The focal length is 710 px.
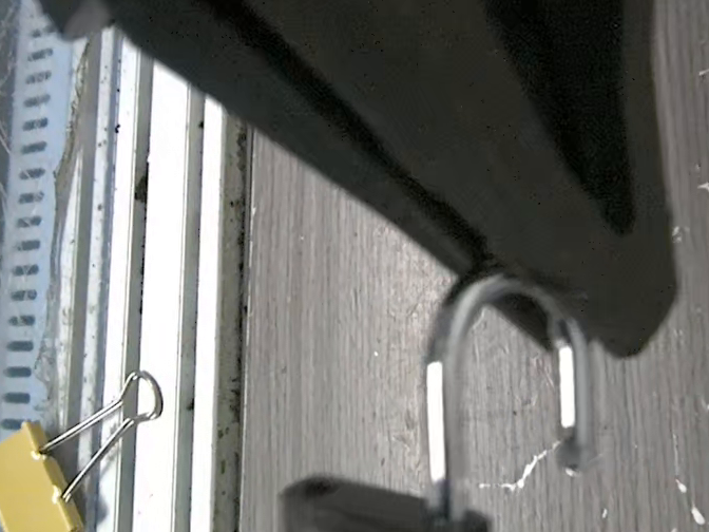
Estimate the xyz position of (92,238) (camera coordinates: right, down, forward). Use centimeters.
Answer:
(-11.6, -1.3, 32.9)

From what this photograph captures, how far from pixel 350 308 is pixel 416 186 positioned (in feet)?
0.607

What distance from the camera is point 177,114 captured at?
1.041 ft

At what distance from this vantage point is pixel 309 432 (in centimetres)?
27.6

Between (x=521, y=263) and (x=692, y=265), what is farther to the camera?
(x=692, y=265)

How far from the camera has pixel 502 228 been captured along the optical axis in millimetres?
85

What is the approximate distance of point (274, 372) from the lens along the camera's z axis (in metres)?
0.285

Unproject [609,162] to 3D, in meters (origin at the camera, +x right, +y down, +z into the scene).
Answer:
(0.034, -0.013, 0.093)

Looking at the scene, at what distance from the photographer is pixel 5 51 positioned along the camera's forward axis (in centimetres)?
36.9

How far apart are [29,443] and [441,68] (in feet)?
0.985

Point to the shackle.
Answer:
[443,386]

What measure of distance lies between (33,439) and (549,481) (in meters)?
0.217

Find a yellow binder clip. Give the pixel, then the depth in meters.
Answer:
[32, 497], 0.310 meters

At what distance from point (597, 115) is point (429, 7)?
3.6 centimetres

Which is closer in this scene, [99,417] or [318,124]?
[318,124]

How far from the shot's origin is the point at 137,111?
330 millimetres

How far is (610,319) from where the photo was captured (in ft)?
0.302

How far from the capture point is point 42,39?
0.357 metres
